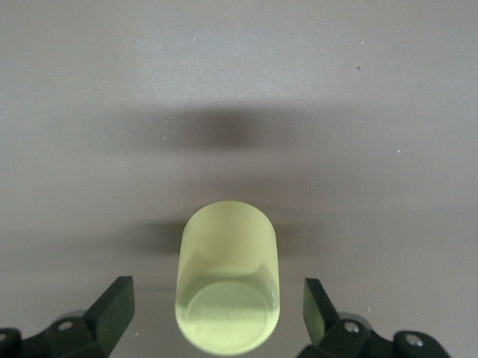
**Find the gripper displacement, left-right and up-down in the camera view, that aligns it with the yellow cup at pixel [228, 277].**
0.4 cm right; 1.1 cm up

